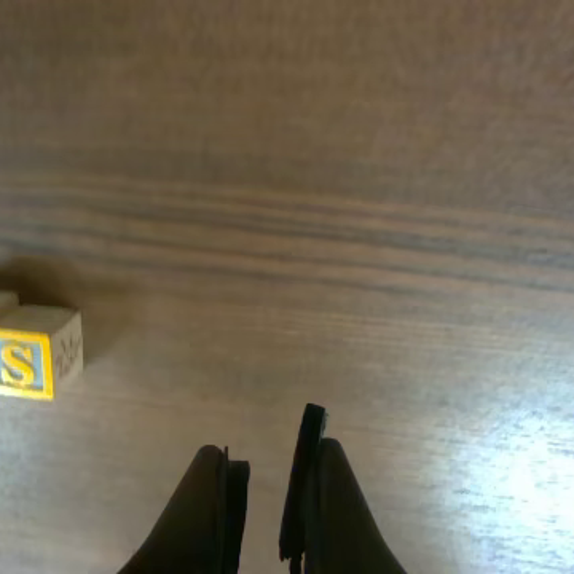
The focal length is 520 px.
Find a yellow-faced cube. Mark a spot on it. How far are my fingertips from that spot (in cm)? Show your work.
Where the fingertips would meet: at (235, 475), depth ≈ 9.5 cm
Yellow-faced cube: at (34, 337), depth ≈ 21.1 cm
Ahead = object depth − fingertip depth = 21.1 − 9.5 = 11.6 cm
Right of the fingertips ≈ -8.2 cm
Down from the fingertips ≈ -1.4 cm
Total distance = √(ahead² + right² + down²) = √(11.6² + (-8.2)² + (-1.4)²) = 14.3 cm
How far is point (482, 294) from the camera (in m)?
0.209
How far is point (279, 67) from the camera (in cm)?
19.6
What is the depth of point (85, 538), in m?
0.279
